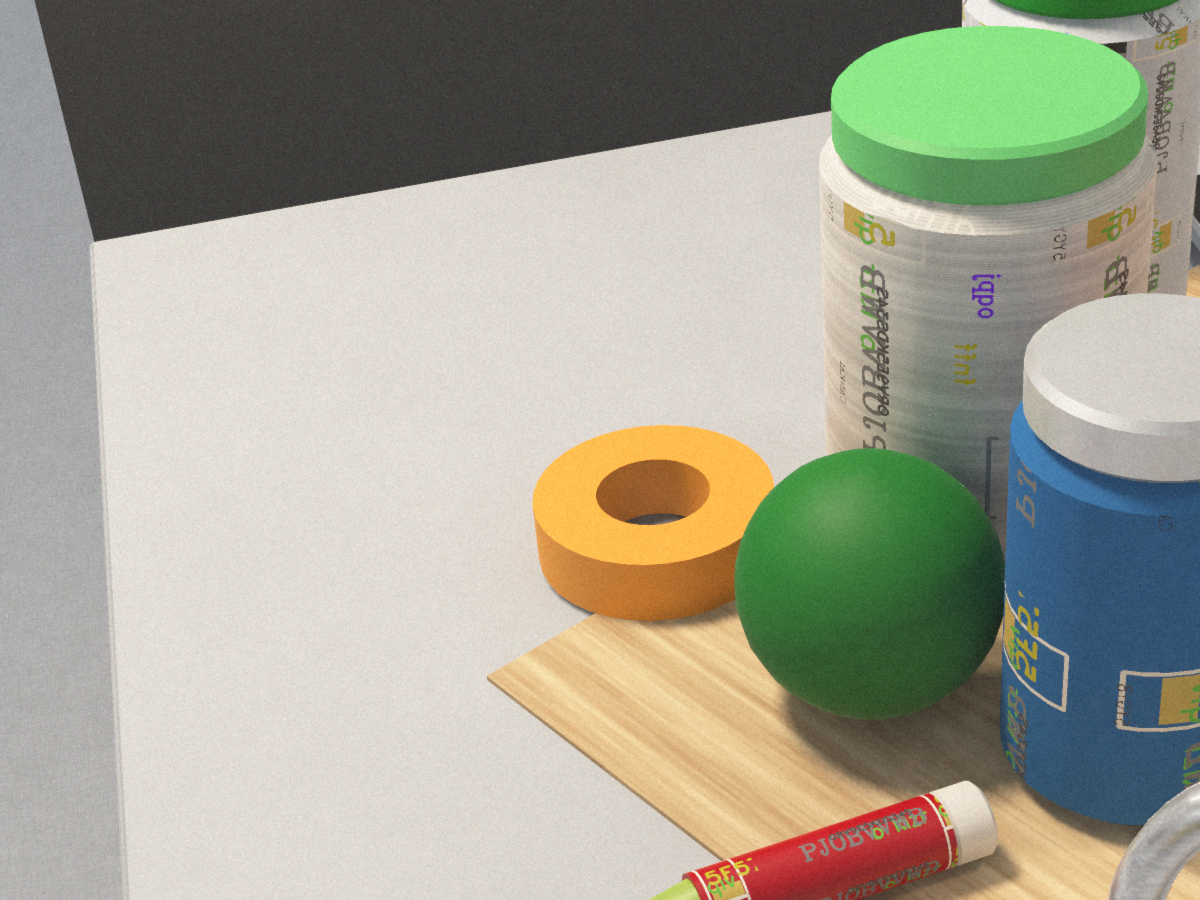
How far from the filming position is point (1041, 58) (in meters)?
0.51

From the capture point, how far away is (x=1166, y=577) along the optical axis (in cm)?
42.5

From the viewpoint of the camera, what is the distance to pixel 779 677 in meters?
0.49

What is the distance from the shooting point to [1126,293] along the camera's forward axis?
0.50m

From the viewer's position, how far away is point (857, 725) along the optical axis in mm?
509

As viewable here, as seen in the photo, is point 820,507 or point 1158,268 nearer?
point 820,507

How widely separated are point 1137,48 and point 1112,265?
81 mm

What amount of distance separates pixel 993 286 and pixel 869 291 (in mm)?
33

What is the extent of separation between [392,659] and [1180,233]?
255mm

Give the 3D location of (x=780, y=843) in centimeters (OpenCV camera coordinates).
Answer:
(4.0, 8.8, 45.5)

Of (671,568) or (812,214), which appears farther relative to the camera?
(812,214)

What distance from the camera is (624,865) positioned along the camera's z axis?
47.8 centimetres

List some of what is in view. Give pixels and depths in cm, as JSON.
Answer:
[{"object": "ball", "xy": [870, 583], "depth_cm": 46.9}]

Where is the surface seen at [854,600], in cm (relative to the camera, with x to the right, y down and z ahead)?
(5.9, 3.5, 47.0)

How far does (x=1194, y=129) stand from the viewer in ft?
1.87

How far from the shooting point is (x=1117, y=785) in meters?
0.46

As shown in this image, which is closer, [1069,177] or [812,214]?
[1069,177]

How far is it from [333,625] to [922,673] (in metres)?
0.17
